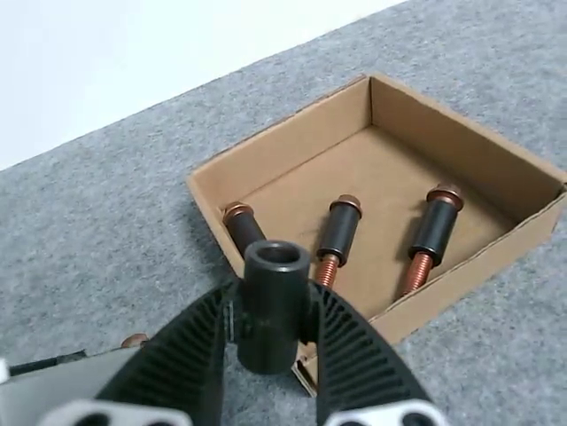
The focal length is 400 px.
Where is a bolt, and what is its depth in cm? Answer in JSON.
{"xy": [345, 215], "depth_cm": 22.7}
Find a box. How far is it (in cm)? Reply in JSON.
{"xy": [376, 142], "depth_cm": 28.4}
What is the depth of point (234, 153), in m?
0.258
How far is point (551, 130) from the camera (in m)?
0.252
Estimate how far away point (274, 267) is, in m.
0.109
